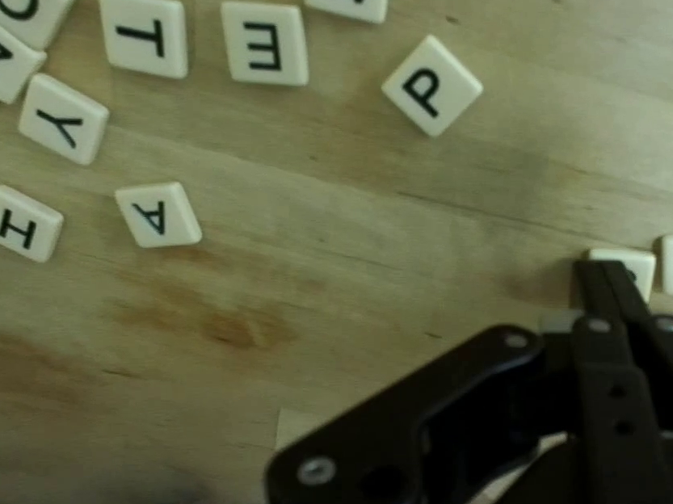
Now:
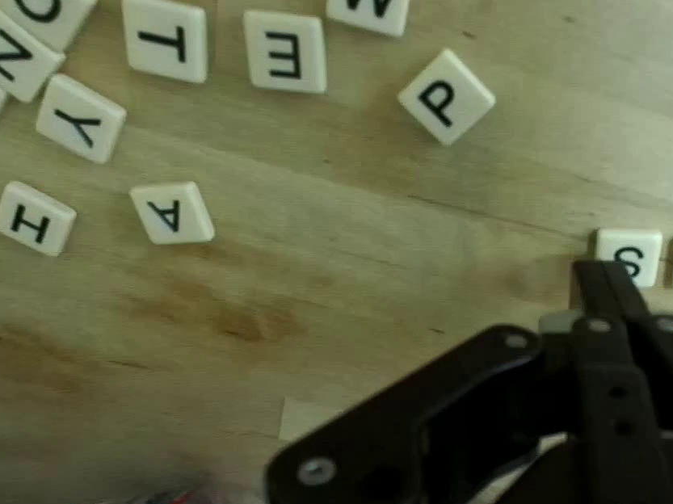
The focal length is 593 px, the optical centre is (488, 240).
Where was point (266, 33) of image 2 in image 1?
[244, 24]
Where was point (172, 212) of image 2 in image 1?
[157, 214]
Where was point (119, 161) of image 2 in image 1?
[103, 163]
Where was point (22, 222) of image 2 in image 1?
[9, 227]
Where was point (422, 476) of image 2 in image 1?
on the gripper
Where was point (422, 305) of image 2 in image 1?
[417, 308]
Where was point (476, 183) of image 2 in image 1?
[467, 177]
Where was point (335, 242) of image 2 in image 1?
[324, 243]
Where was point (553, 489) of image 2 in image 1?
on the gripper
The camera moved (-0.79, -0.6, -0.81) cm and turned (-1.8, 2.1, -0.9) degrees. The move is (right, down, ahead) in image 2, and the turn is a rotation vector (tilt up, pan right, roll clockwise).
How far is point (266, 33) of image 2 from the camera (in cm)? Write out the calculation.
Match in image 1: (244, 24)
Lens distortion: small
Without the rotation = (244, 24) rotated by (1.8, -2.1, 0.9) degrees = (219, -5)
Shift in x = 219 - 266 = -47 px
Pixels from centre = 219 - 488 = -269 px
Depth = (focal length * move right - pixels from centre * move ahead) / shift = (593 * (-0.79) - (-269) * (-0.81)) / (-47) = (-468.47 - 217.89) / (-47) = -686.36 / (-47) = 14.6 cm
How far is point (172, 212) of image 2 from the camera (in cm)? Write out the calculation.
Match in image 1: (157, 214)
Lens distortion: small
Without the rotation = (157, 214) rotated by (1.8, -2.1, 0.9) degrees = (128, 189)
Shift in x = 128 - 172 = -44 px
Pixels from centre = 128 - 488 = -360 px
Depth = (focal length * move right - pixels from centre * move ahead) / shift = (593 * (-0.79) - (-360) * (-0.81)) / (-44) = (-468.47 - 291.6) / (-44) = -760.07 / (-44) = 17.3 cm
